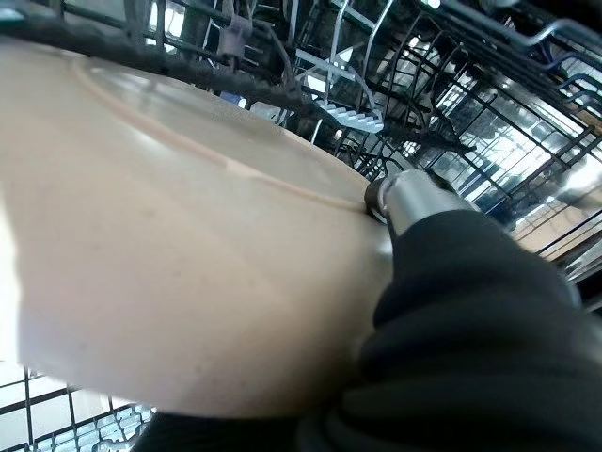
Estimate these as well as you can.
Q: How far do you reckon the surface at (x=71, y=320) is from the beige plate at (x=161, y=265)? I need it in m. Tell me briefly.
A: Estimated: 0.019m.
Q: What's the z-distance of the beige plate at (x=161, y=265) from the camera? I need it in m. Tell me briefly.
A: About 0.060m.
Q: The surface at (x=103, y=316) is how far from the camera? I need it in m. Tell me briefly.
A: Estimated at 0.056m.
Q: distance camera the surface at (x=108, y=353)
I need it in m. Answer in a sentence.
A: The depth is 0.057m.
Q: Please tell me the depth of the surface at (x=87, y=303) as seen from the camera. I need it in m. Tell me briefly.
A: Looks like 0.056m.
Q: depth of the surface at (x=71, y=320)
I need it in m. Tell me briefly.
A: Close to 0.056m.
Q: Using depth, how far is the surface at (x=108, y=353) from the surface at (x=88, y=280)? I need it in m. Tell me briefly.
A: approx 0.015m
